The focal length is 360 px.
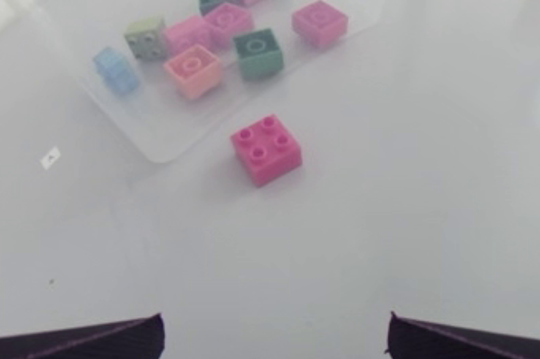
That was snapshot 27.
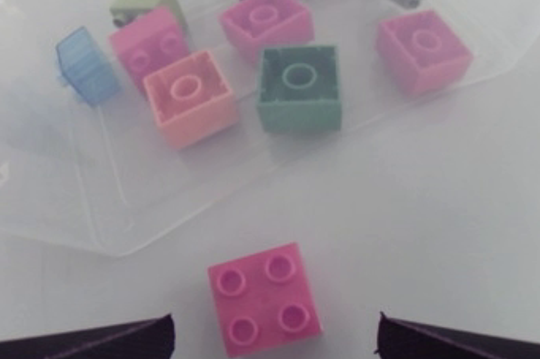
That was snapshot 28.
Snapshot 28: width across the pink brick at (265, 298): 31 mm
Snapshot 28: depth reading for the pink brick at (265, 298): 112 mm
